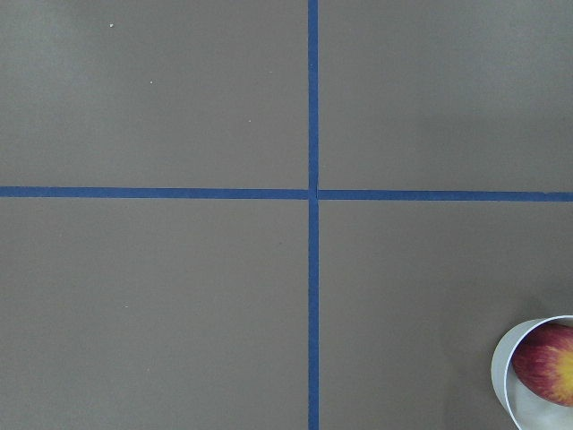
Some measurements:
> From the camera, how far is the point at (x=361, y=32)?
Options: 433 millimeters | 203 millimeters
433 millimeters
> From the camera, how far is the point at (x=400, y=57)?
Options: 854 millimeters | 434 millimeters
434 millimeters
> Camera-to-point at (x=238, y=165) range?
Options: 419 millimeters | 200 millimeters
419 millimeters
> What's the distance to the point at (x=35, y=334) from the camera position?
Options: 399 millimeters | 1617 millimeters | 804 millimeters
399 millimeters
> So how far away from us is the point at (x=23, y=159) in this picture?
Options: 410 millimeters | 743 millimeters | 226 millimeters | 1349 millimeters
410 millimeters
> How far away from the viewer does the point at (x=83, y=313) sit?
Options: 403 millimeters | 193 millimeters
403 millimeters
> distance from camera to the point at (x=211, y=141)?
Options: 917 millimeters | 419 millimeters | 88 millimeters | 192 millimeters
419 millimeters
